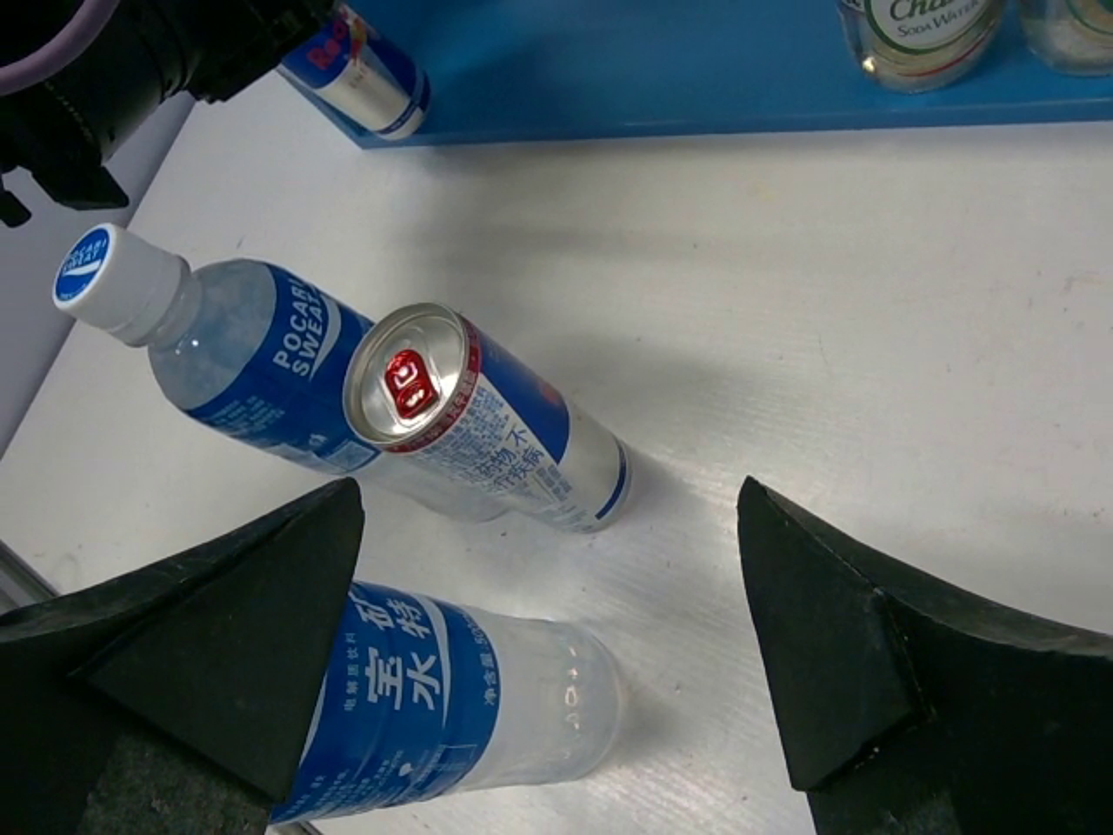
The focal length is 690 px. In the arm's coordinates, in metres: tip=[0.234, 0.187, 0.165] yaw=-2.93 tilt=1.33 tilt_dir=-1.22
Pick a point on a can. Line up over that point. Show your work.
Can: pixel (439, 395)
Going straight down, the gripper lands at: (756, 600)
Gap right in the image ≈ -0.056 m
Gap up in the image ≈ 0.049 m
Image right, in the arm's axes = (cos(yaw), sin(yaw)) = (cos(-2.93), sin(-2.93)) = (-0.978, -0.210)
Image up, in the arm's axes = (-sin(yaw), cos(yaw)) = (0.210, -0.978)
Move = gap right × image right + gap up × image up = -0.056 × (-0.978, -0.210) + 0.049 × (0.210, -0.978) = (0.065, -0.036) m
Target = tip + move = (0.234, 0.187) + (0.065, -0.036) = (0.299, 0.151) m
Length of the move = √(0.065² + (-0.036)²) = 0.074 m
Already lined up (within 0.02 m)? 0.074 ≥ 0.02, so no
